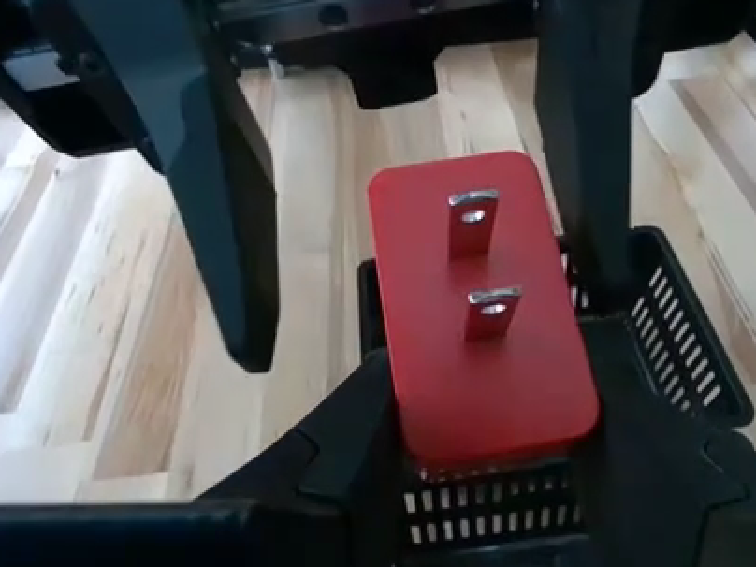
What move in the plane normal to the approach direction makes the tool tip face the red plug adapter at (479,319) head-on (millimetres)? Answer in JSON. Positive means right and down. -> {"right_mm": -3, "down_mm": -21}
